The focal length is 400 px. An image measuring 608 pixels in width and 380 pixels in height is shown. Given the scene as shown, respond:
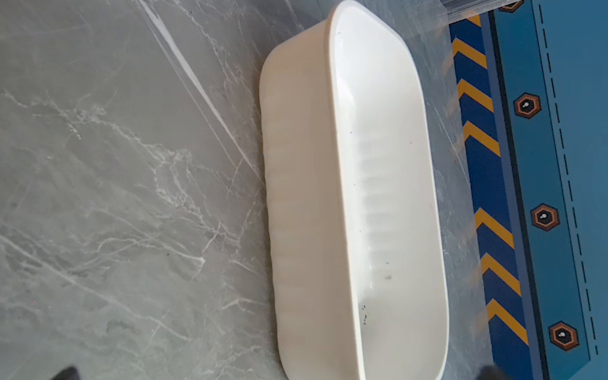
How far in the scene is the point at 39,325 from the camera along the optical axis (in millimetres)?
148

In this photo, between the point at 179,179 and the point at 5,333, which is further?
the point at 179,179

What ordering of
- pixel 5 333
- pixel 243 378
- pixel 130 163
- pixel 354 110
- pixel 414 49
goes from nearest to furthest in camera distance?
pixel 5 333 < pixel 130 163 < pixel 243 378 < pixel 354 110 < pixel 414 49

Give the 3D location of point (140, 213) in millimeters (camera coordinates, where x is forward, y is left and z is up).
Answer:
(185, 77, -10)

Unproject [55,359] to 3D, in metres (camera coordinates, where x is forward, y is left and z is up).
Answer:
(0.152, 0.094, -0.060)

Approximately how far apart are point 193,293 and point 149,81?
103mm

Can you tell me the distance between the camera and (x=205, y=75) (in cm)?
22.8

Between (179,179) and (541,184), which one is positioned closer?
(179,179)

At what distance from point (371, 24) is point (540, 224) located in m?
0.658

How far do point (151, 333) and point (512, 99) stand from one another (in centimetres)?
80.5

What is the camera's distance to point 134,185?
0.184 metres

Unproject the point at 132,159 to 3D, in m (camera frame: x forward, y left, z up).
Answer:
(0.184, 0.081, 0.014)

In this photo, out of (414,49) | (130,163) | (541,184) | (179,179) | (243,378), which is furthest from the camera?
(541,184)

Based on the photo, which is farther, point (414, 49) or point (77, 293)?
point (414, 49)

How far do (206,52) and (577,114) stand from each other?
2.469 ft

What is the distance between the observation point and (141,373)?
0.181 metres

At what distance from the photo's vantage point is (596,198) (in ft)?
2.415

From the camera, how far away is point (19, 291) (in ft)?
0.468

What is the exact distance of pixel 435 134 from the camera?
619 mm

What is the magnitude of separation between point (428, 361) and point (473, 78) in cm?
66.4

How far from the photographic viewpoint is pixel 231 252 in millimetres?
233

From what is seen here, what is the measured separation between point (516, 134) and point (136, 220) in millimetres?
790

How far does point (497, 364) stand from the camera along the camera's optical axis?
83.5cm
